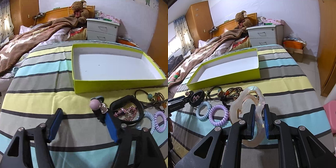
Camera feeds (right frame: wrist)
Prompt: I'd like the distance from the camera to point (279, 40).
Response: Around 36.9 inches

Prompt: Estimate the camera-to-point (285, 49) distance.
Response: Around 38.6 inches

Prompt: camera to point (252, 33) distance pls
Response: Around 36.0 inches

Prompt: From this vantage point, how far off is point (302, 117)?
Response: Around 4.4 inches

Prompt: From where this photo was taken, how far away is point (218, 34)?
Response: Around 67.8 inches

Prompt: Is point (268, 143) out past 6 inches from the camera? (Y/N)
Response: N

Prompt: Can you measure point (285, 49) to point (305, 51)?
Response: Around 17.9 inches

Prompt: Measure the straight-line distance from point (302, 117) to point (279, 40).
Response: Around 43.4 inches

